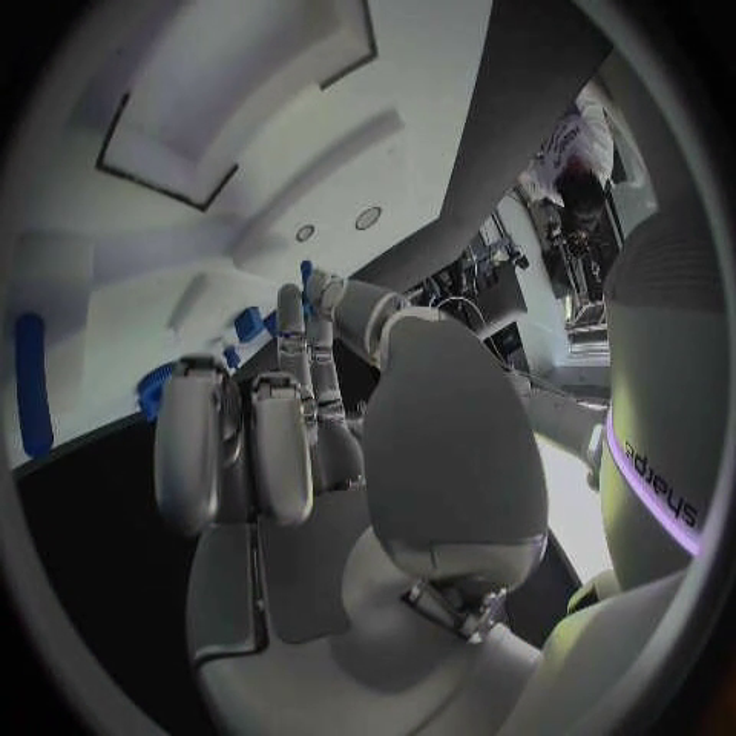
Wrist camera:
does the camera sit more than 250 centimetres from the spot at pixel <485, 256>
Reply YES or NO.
NO
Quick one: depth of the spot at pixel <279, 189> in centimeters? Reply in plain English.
8.2 centimetres.
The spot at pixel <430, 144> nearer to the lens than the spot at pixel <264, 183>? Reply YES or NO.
NO
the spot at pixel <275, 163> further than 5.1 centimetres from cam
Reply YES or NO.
YES
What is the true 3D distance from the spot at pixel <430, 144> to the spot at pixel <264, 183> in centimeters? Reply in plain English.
roughly 10.0 centimetres
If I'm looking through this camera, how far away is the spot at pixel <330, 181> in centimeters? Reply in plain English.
About 8.8 centimetres from the camera.
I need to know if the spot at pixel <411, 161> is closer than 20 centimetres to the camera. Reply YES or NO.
YES
